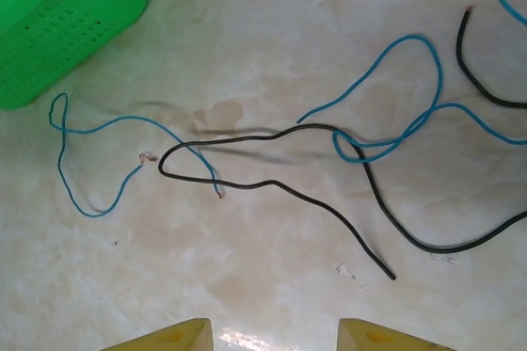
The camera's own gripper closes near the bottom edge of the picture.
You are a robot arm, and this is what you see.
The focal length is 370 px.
Straight-line range from the fingertips to the green basket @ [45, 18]: 24.2 centimeters.
